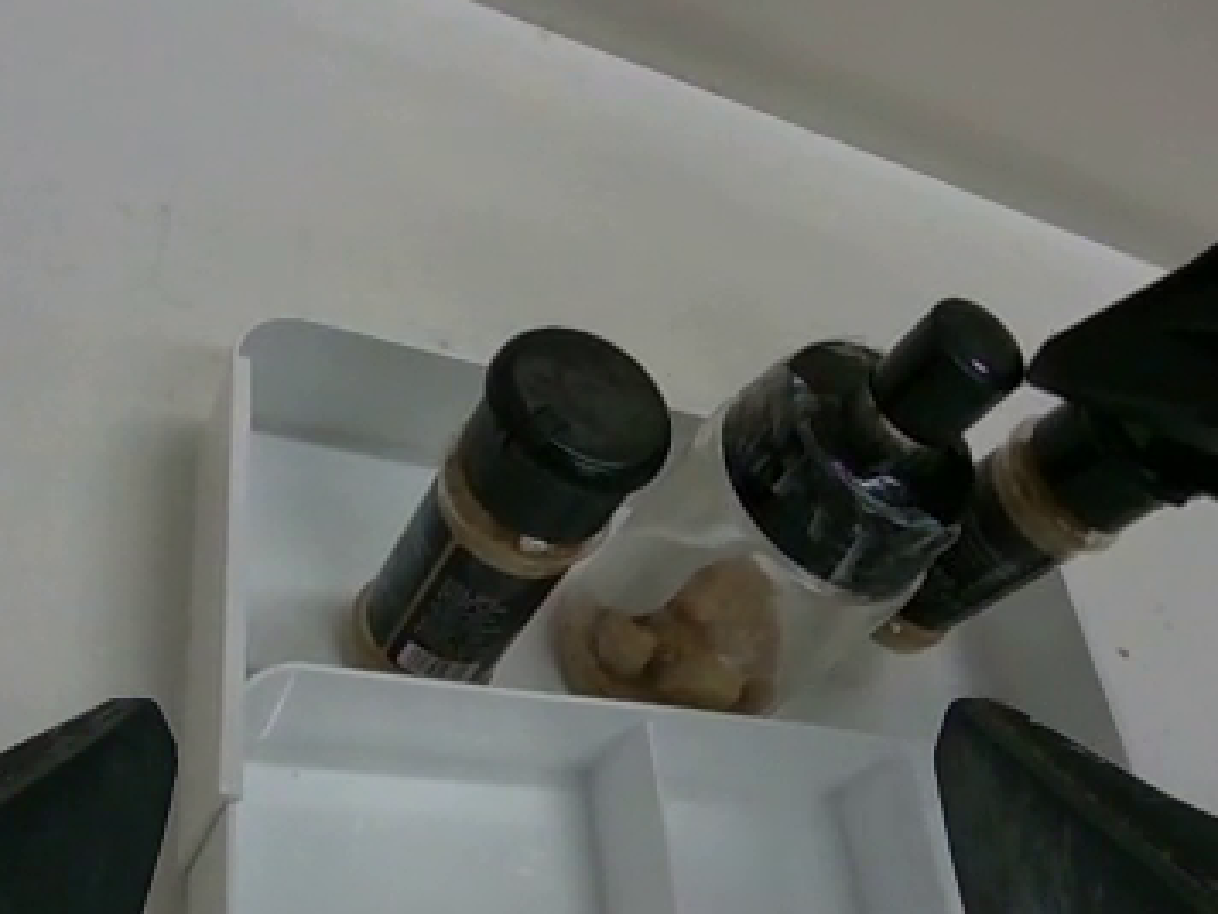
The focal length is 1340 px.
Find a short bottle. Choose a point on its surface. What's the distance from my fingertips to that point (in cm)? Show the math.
Where the fingertips would meet: pixel (548, 733), depth ≈ 14.9 cm
Short bottle: pixel (566, 436), depth ≈ 26.3 cm
Forward = object depth - fingertip depth = 26.3 - 14.9 = 11.4 cm
Right of the fingertips ≈ 0.0 cm
Down from the fingertips ≈ -4.6 cm
Straight-line distance = √(forward² + right² + down²) = √(11.4² + 0.0² + (-4.6)²) = 12.3 cm
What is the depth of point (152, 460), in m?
0.347
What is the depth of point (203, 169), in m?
0.414
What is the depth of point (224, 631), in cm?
27.9
